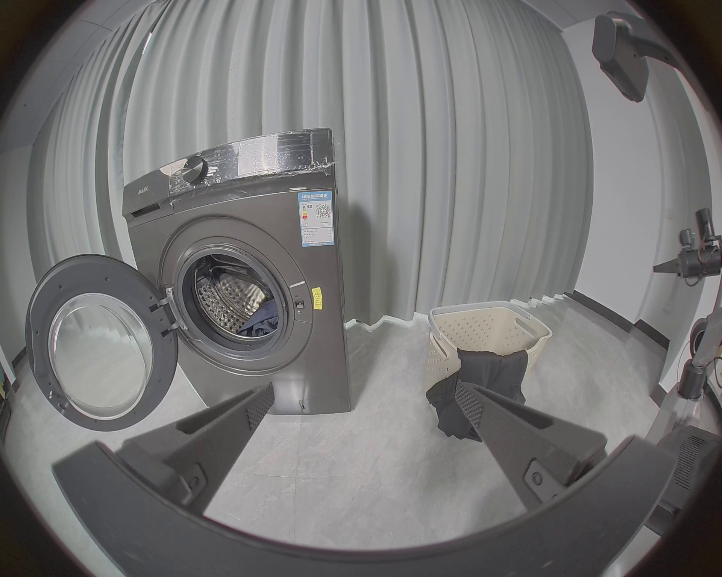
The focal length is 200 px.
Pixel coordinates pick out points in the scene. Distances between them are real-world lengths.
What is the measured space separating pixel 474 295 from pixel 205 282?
150.0 centimetres

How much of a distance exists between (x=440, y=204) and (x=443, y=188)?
86mm

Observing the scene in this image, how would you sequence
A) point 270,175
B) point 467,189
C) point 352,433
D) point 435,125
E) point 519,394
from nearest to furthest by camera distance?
point 270,175, point 519,394, point 352,433, point 435,125, point 467,189

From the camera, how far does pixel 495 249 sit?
1.059 meters

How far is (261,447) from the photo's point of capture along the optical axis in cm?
49.3

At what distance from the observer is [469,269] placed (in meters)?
1.093

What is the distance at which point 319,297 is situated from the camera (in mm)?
439

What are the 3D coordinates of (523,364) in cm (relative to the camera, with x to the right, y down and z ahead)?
(45.9, 21.6, 42.8)

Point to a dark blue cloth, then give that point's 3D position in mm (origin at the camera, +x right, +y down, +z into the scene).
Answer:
(259,324), at (-334, 120, 592)

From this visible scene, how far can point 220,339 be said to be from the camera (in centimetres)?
50.2

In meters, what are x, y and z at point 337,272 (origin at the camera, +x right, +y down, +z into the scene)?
(-0.052, -0.035, 0.423)

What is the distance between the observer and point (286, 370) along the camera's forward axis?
0.519 m

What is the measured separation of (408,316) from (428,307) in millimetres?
145

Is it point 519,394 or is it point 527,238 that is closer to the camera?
point 519,394

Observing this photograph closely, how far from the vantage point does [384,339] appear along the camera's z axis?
1058 mm

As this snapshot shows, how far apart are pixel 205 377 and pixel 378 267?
0.906m

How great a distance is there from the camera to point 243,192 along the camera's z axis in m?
0.330

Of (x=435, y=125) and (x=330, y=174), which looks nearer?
(x=330, y=174)
